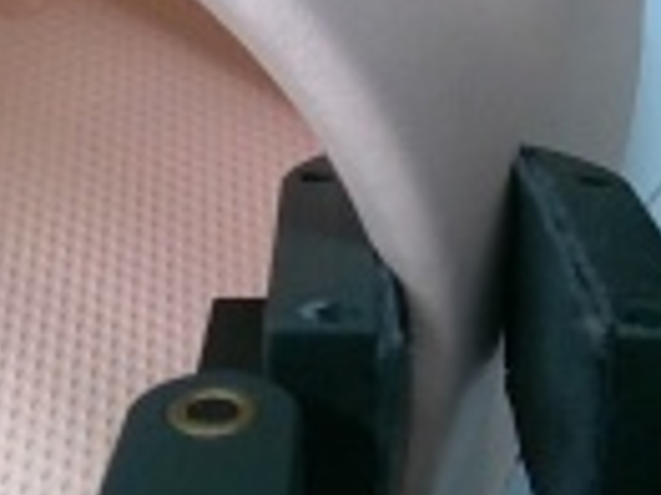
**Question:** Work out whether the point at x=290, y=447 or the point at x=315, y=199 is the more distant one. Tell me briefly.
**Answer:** the point at x=315, y=199

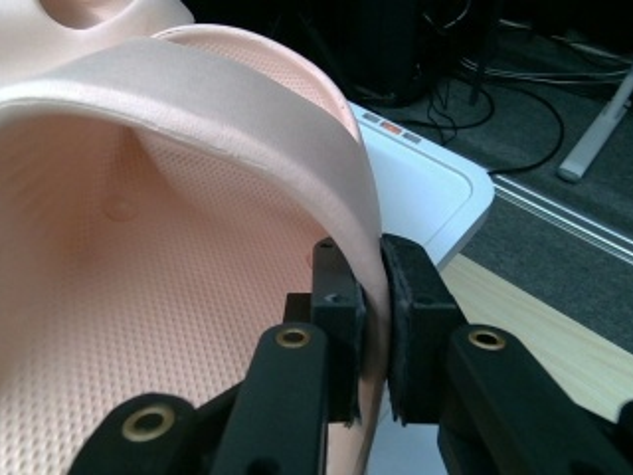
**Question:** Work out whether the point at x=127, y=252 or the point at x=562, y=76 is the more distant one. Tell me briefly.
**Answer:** the point at x=562, y=76

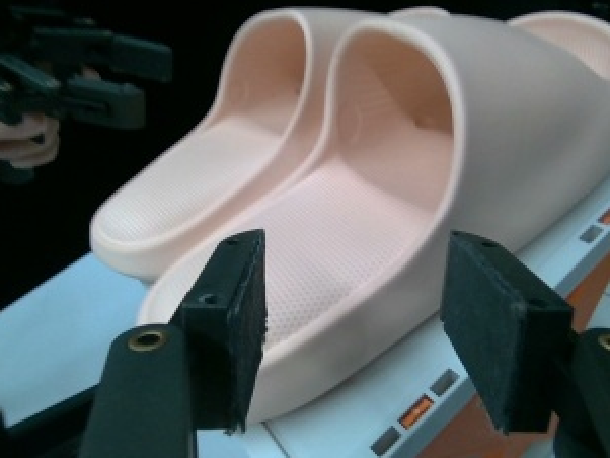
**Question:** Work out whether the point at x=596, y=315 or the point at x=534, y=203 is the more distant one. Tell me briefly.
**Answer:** the point at x=596, y=315

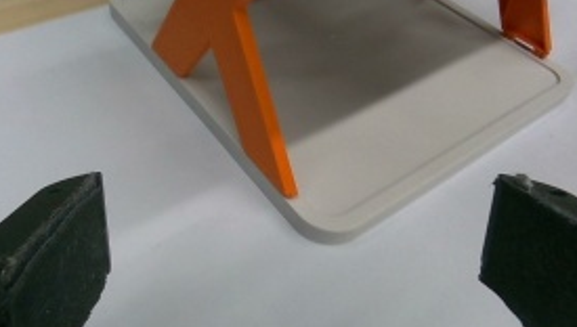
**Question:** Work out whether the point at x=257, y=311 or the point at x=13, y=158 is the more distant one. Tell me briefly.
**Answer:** the point at x=13, y=158

